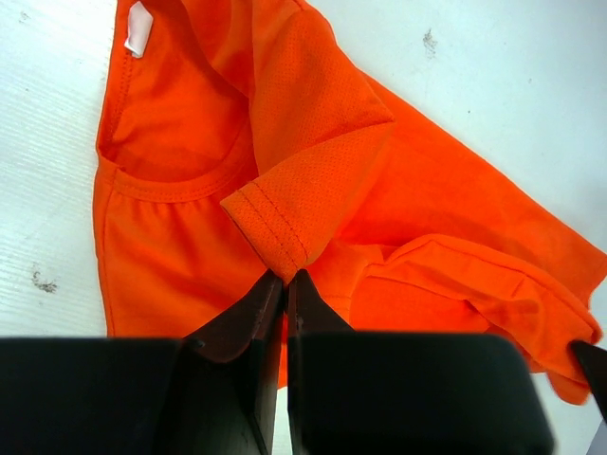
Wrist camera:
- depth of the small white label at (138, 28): 9.0 in
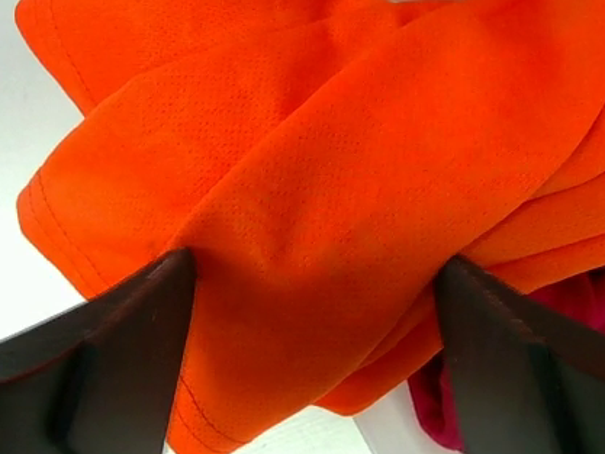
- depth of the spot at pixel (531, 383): 3.2 in
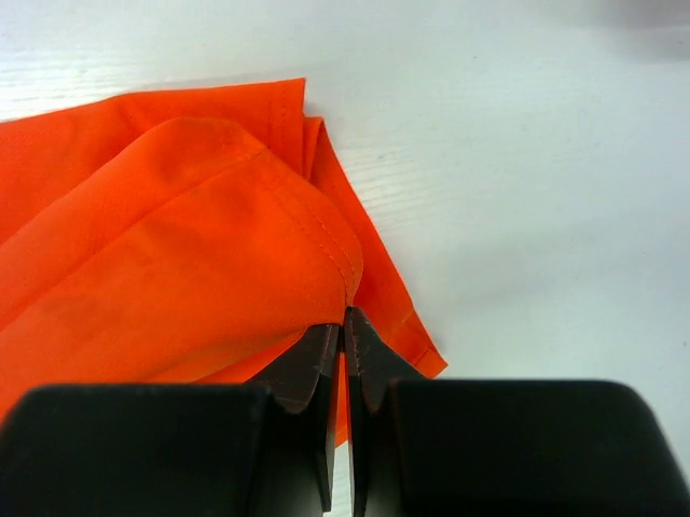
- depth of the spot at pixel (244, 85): 7.9 in
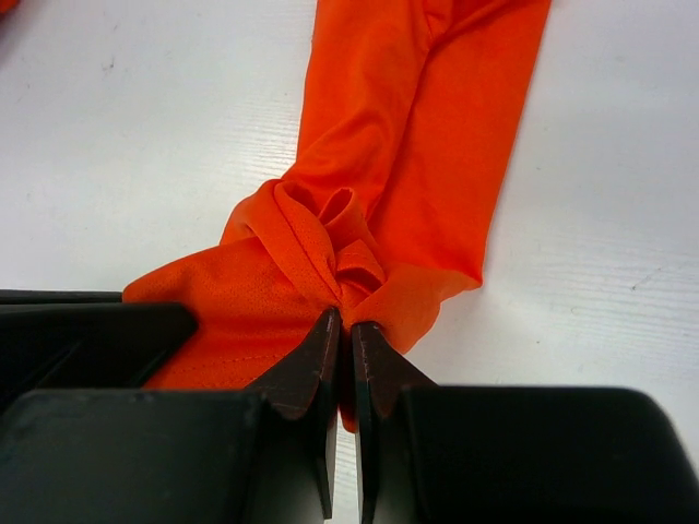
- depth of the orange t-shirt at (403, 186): 11.5 in
